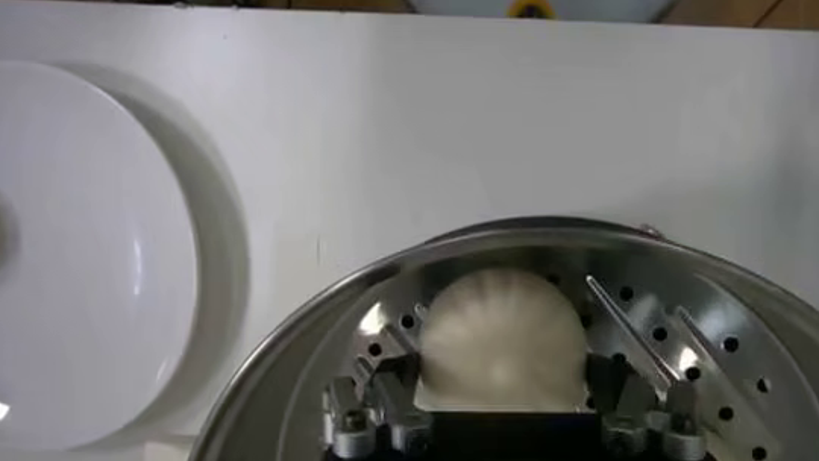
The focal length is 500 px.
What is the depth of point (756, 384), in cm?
23.6
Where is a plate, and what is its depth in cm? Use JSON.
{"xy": [90, 229], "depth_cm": 42.1}
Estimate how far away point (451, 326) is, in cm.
23.0
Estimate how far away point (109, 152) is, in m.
0.405
